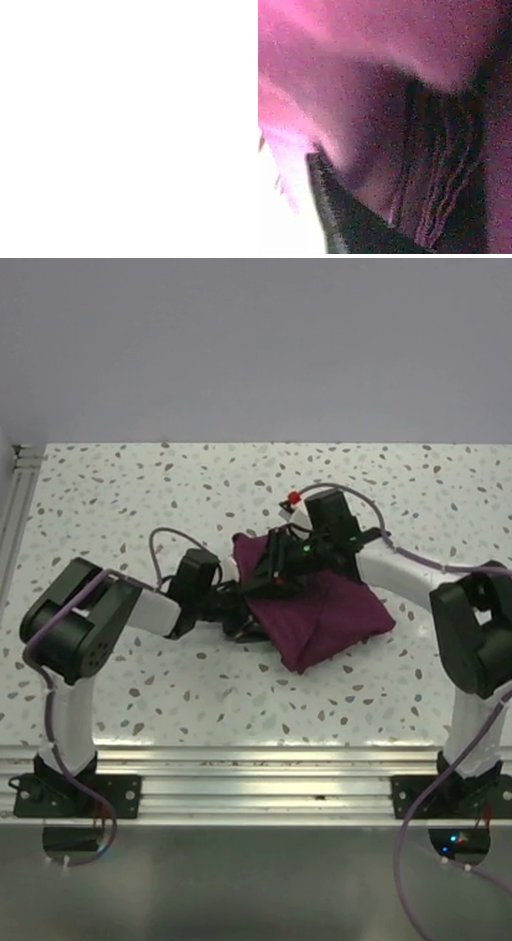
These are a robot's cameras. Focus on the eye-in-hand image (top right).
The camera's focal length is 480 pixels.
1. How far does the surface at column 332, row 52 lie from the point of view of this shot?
0.113 meters
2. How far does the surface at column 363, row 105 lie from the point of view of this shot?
0.126 meters
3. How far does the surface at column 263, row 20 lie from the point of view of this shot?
0.106 meters
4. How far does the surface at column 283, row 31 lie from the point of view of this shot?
0.109 meters
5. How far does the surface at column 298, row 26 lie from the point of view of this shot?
0.107 meters
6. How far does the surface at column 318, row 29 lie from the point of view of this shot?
0.107 meters
